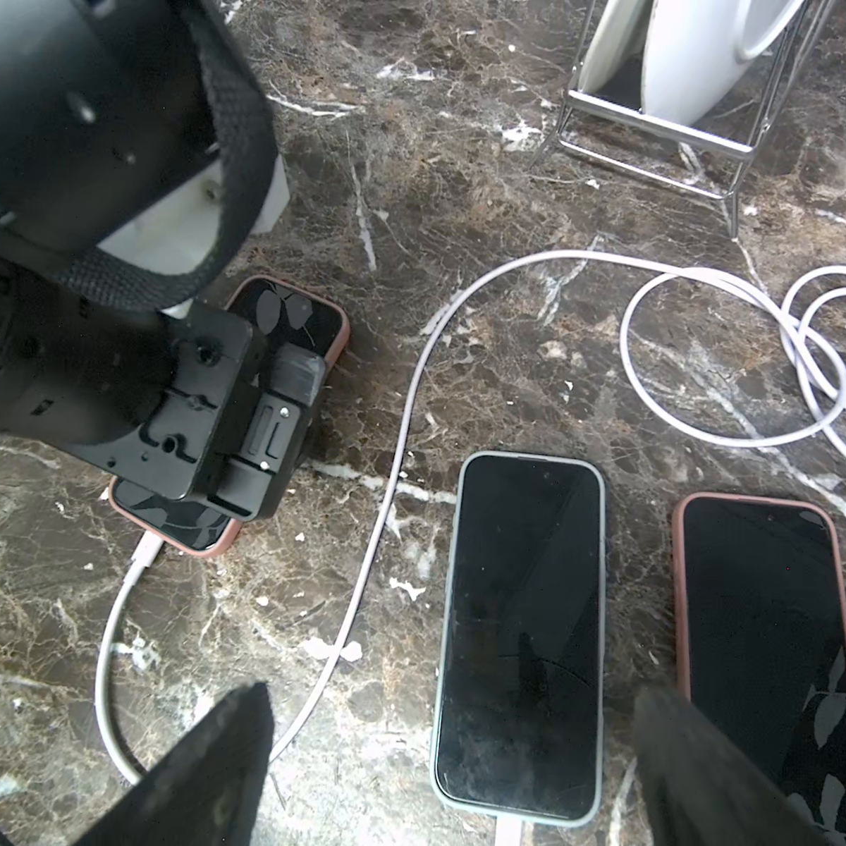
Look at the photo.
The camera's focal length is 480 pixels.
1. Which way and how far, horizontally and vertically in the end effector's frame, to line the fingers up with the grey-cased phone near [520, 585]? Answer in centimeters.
3.4 centimeters right and 7.4 centimeters down.
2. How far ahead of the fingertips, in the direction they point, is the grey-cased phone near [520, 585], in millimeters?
111 millimeters.
